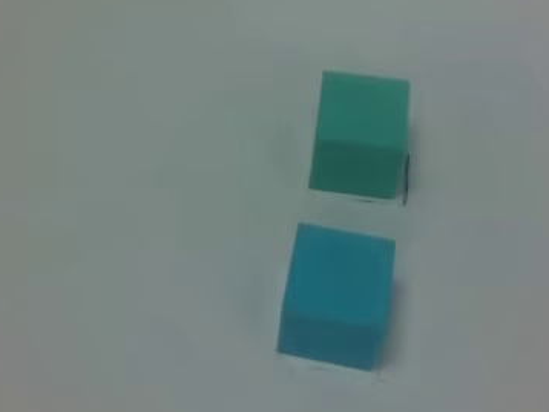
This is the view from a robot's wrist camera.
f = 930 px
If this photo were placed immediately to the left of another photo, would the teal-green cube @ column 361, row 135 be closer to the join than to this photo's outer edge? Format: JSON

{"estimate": "yes"}

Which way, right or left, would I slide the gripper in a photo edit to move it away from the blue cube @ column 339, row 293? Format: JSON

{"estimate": "left"}

